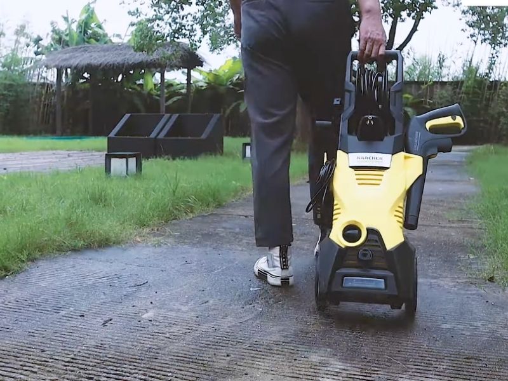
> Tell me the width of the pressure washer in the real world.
0.32 m
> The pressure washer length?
0.78 m
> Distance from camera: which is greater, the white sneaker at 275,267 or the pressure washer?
the white sneaker
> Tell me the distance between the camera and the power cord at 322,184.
2.90 m
